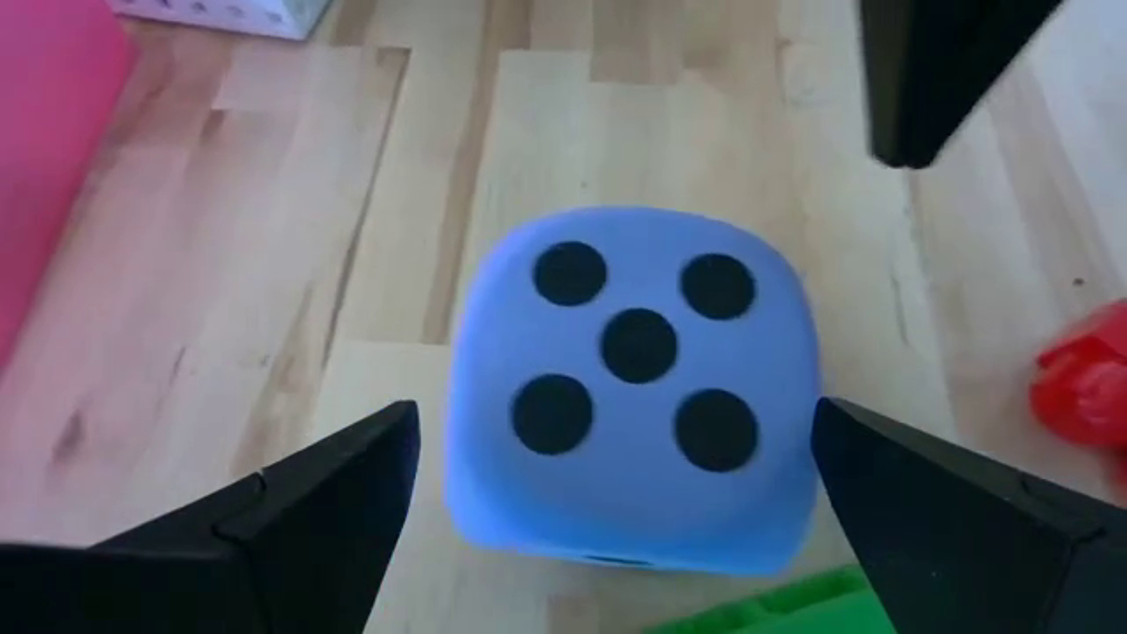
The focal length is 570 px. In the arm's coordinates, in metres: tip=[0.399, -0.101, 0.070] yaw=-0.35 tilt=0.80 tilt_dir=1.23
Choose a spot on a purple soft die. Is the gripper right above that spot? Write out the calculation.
Purple soft die: at (611, 469)
Where the gripper would land: (619, 427)
Gap right in the picture: about -0.001 m
Gap up in the picture: about -0.008 m
Picture right, in the arm's axes = (cos(yaw), sin(yaw)) = (cos(-0.35), sin(-0.35)) = (0.939, -0.343)
Picture up, in the arm's axes = (-sin(yaw), cos(yaw)) = (0.343, 0.939)
Move = gap right * picture right + gap up * picture up = -0.001 * (0.939, -0.343) + (-0.008) * (0.343, 0.939) = (-0.004, -0.007) m
Goal = tip + move = (0.399, -0.101) + (-0.004, -0.007) = (0.395, -0.108) m
Length of the move = sqrt((-0.004)^2 + (-0.007)^2) = 0.008 m
Lined up (within 0.02 m)? 0.008 < 0.02, so yes
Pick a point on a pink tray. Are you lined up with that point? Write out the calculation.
Pink tray: at (64, 44)
Where the gripper would land: (619, 427)
Gap right in the picture: about -0.220 m
Gap up in the picture: about 0.177 m
Picture right, in the arm's axes = (cos(yaw), sin(yaw)) = (cos(-0.35), sin(-0.35)) = (0.939, -0.343)
Picture up, in the arm's axes = (-sin(yaw), cos(yaw)) = (0.343, 0.939)
Move = gap right * picture right + gap up * picture up = -0.220 * (0.939, -0.343) + 0.177 * (0.343, 0.939) = (-0.146, 0.242) m
Goal = tip + move = (0.399, -0.101) + (-0.146, 0.242) = (0.253, 0.141) m
Length of the move = sqrt((-0.146)^2 + 0.242^2) = 0.283 m
Lined up (within 0.02 m)? 0.283 >= 0.02, so no
